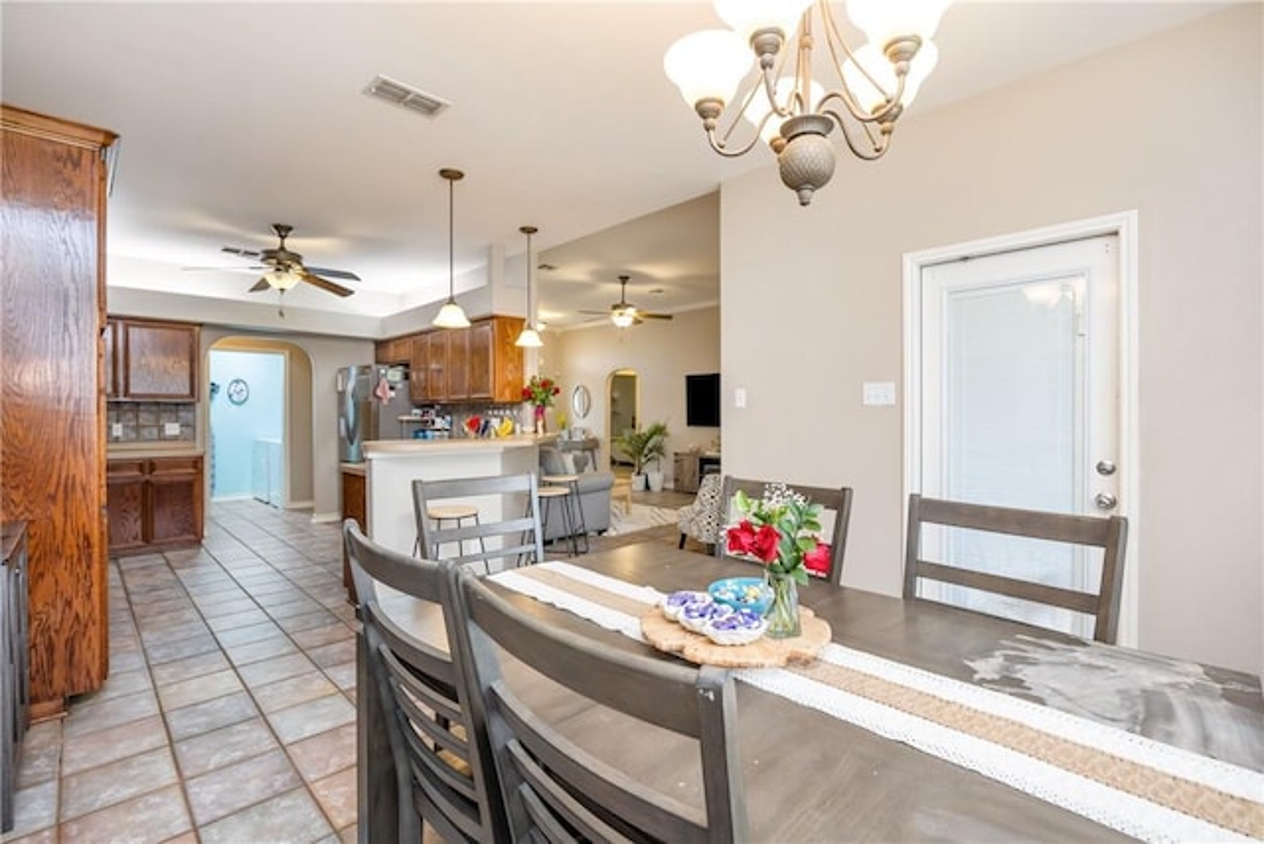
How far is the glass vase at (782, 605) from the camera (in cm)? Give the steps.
Edges: (782, 573), (784, 638)
Actual span ≈ 14.0 cm
Span in pixels = sqrt((784 - 782)^2 + (638 - 573)^2) = 65 px
Focal length ≈ 600 px
Distance = focal length * actual span / span in pixels = 600 * 14.0 / 65 = 129.2 cm
